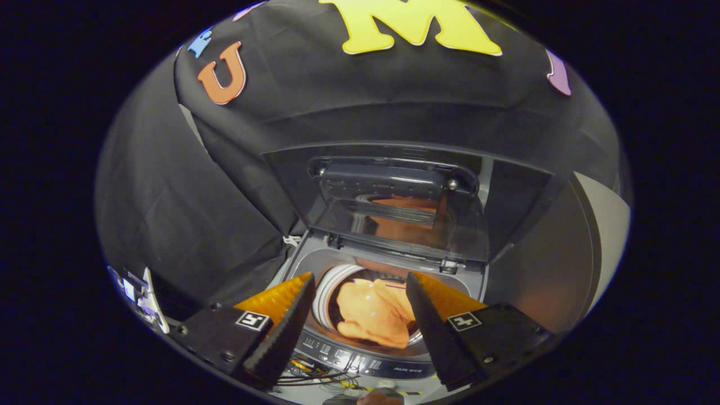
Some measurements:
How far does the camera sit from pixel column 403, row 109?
391 mm.
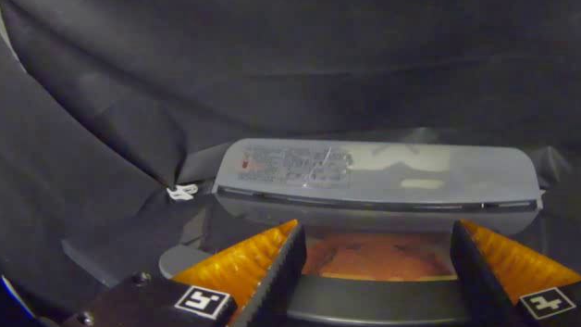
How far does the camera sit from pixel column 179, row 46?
385 mm.
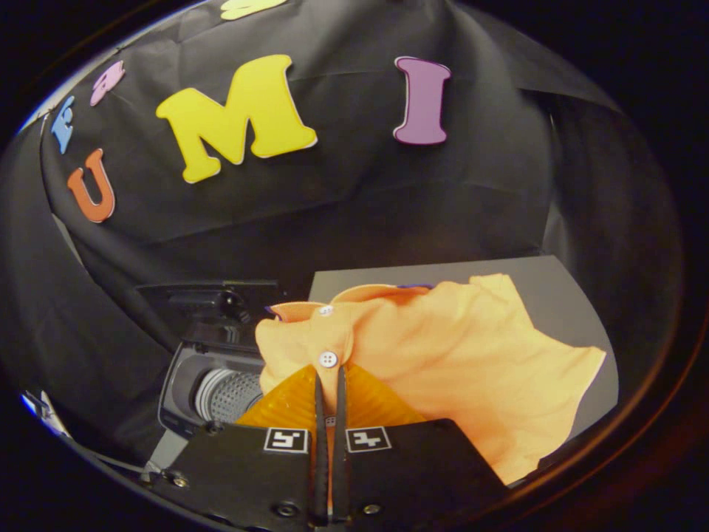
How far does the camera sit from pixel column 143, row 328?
804 mm.
